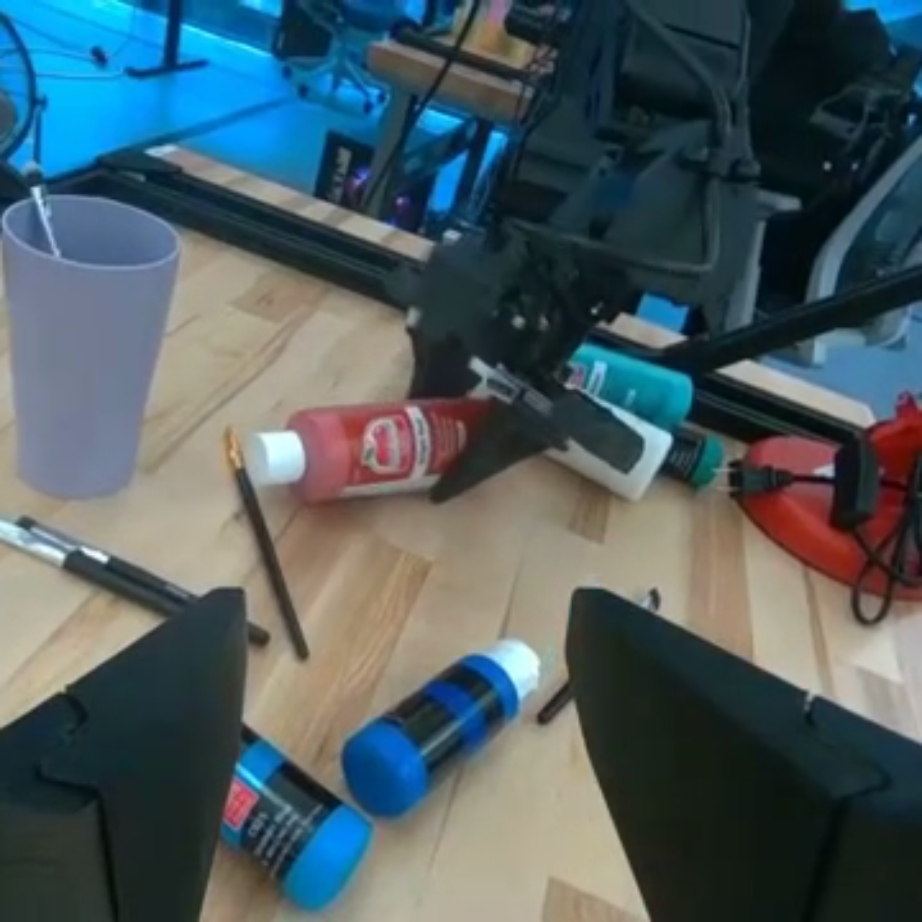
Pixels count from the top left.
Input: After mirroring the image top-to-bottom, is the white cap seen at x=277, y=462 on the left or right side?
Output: Left
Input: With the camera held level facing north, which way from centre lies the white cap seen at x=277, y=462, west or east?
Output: West
